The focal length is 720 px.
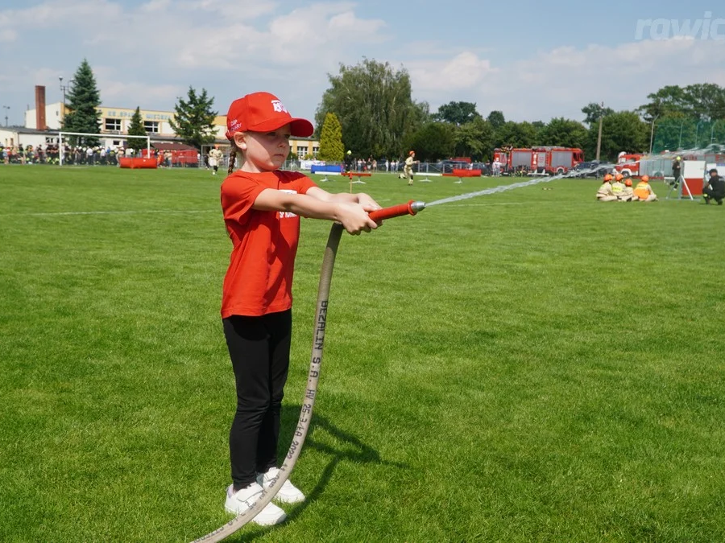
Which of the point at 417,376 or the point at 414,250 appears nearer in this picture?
the point at 417,376

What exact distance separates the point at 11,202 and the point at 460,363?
1994 centimetres

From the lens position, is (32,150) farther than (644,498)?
Yes

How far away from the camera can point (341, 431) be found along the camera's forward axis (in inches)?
215

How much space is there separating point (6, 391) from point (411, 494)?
363 centimetres

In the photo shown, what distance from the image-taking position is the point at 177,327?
821cm

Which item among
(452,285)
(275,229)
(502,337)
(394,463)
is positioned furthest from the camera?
(452,285)

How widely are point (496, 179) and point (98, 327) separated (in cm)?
6378

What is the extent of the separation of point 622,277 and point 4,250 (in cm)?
1088

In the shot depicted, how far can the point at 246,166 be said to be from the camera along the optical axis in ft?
13.6

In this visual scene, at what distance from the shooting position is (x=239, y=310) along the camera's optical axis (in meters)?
3.99

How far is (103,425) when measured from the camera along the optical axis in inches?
214

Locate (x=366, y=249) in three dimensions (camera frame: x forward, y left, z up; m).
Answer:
(14.72, -0.07, 0.44)

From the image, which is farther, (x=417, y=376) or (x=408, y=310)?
(x=408, y=310)

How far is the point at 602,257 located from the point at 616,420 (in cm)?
903

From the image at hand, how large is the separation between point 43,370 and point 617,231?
16.0 meters

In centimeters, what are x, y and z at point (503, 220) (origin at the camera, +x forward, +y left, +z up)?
(2119, -412, 149)

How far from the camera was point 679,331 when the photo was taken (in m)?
8.60

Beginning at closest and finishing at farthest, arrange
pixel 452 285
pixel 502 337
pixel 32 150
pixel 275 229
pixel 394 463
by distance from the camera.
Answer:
1. pixel 275 229
2. pixel 394 463
3. pixel 502 337
4. pixel 452 285
5. pixel 32 150

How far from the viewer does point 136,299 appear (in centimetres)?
948

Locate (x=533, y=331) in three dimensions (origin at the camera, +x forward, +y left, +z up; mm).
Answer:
(8375, -1984, -700)

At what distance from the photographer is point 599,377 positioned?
6.76 meters

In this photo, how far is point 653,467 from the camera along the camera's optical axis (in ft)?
16.0
